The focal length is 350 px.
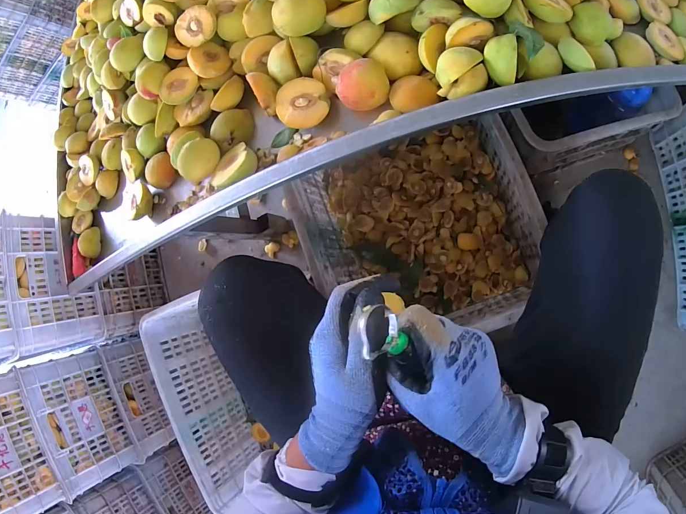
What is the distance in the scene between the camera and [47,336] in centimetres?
58.3

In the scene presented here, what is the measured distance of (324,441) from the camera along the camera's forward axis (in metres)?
0.257

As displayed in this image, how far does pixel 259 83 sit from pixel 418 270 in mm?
453

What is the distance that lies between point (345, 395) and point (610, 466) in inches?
10.28

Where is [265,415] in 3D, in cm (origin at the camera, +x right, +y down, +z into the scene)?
(-9.9, 20.0, 40.5)

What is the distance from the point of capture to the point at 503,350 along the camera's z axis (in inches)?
15.14

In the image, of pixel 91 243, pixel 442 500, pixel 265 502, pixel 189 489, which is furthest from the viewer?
pixel 189 489

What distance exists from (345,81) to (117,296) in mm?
840

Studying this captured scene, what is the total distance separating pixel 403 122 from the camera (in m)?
0.332

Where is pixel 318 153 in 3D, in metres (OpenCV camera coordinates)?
(-0.026, -0.110, 0.359)

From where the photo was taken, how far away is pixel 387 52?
34.9 cm

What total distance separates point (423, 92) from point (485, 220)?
0.359 meters

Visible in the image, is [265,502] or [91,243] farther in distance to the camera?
[91,243]

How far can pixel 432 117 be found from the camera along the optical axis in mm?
322

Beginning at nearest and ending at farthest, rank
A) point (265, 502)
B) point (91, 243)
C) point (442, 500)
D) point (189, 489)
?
point (442, 500) → point (265, 502) → point (91, 243) → point (189, 489)

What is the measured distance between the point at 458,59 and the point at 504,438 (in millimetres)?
348

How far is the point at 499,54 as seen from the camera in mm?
286

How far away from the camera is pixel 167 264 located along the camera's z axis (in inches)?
39.73

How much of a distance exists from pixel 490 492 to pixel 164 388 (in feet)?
2.330

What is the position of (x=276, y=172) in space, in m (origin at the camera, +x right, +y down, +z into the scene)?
(-0.072, -0.094, 0.373)

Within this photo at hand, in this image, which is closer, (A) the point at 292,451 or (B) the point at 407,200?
(A) the point at 292,451

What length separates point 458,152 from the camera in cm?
60.6
